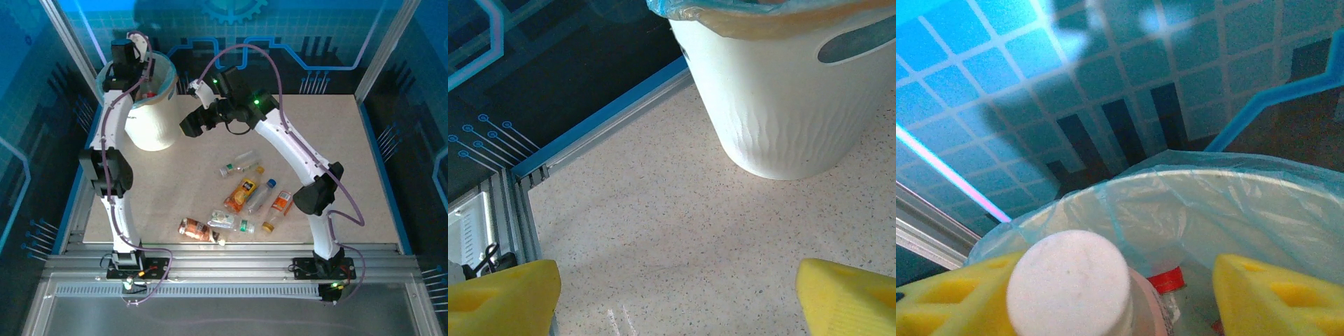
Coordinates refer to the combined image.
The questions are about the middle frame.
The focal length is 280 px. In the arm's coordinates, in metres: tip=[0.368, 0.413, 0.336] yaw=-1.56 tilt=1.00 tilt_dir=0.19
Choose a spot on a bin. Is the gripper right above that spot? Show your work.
Bin: at (784, 105)
Going straight down, the gripper lands at: (742, 312)
Gap right in the picture ≈ 0.073 m
Gap up in the picture ≈ 0.162 m
Picture right, in the arm's axes = (cos(yaw), sin(yaw)) = (cos(-1.56), sin(-1.56)) = (0.011, -1.000)
Picture up, in the arm's axes = (-sin(yaw), cos(yaw)) = (1.000, 0.011)
Move = gap right * picture right + gap up * picture up = 0.073 * (0.011, -1.000) + 0.162 * (1.000, 0.011) = (0.163, -0.071) m
Goal = tip + move = (0.368, 0.413) + (0.163, -0.071) = (0.531, 0.342) m
Length of the move = sqrt(0.163^2 + (-0.071)^2) = 0.178 m
Lined up (within 0.02 m)? 0.178 >= 0.02, so no
